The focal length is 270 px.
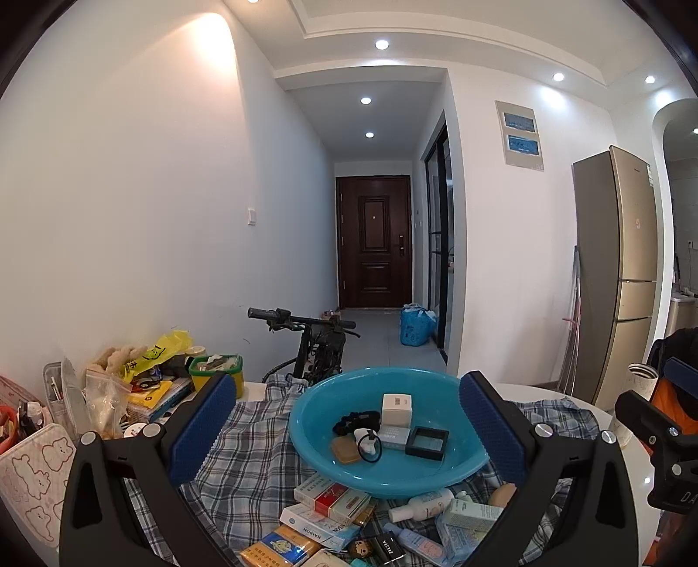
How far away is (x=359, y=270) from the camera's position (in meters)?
4.364

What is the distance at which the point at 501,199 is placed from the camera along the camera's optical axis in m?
1.438

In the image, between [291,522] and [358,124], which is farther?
[358,124]

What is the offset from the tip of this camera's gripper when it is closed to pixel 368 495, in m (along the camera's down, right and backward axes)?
(0.234, 0.027, -0.154)

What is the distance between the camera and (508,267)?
151.7 cm

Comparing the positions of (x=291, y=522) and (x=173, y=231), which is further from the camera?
(x=173, y=231)

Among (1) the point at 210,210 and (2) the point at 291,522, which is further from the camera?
(1) the point at 210,210

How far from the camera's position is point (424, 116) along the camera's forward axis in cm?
222.7

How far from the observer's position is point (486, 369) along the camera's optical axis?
1.669 metres

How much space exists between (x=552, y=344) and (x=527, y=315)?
0.366 meters

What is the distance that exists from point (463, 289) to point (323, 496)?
62.41 inches

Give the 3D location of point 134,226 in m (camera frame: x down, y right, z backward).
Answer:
(-0.208, -0.648, -0.601)

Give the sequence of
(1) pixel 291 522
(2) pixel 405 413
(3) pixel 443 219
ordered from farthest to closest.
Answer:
(3) pixel 443 219 → (2) pixel 405 413 → (1) pixel 291 522

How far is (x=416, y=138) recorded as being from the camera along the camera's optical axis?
9.513 feet

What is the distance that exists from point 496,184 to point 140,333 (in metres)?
1.952

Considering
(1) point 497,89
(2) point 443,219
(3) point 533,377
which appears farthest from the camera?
(2) point 443,219

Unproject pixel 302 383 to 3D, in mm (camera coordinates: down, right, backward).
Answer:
(224, -117, -649)

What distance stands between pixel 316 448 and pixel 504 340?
5.473ft

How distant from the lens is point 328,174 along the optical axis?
3487mm

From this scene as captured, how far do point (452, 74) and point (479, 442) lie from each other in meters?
2.068

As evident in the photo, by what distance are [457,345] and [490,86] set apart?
1900 mm

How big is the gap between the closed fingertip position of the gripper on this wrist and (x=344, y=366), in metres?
2.366

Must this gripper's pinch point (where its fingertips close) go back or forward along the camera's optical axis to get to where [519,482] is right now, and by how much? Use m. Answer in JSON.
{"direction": "back", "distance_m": 0.078}

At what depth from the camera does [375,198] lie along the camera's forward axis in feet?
13.437

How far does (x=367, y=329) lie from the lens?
3.449m

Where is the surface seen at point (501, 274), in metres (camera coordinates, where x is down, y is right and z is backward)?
(-0.131, 0.983, -1.532)

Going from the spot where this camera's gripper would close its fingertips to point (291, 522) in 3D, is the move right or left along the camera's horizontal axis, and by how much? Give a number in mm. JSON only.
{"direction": "left", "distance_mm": 70}
